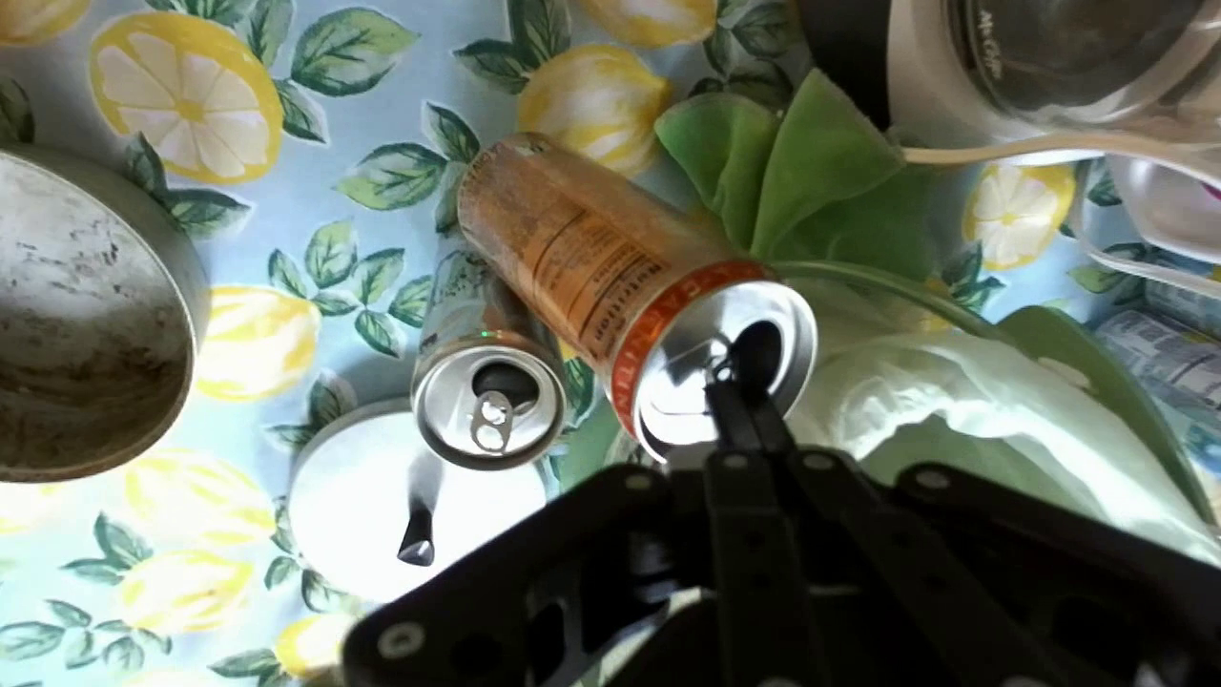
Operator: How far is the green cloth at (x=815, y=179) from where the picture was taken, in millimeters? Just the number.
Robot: 337
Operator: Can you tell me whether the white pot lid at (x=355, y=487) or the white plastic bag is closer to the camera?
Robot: white plastic bag
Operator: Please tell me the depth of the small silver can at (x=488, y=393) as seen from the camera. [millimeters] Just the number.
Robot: 245
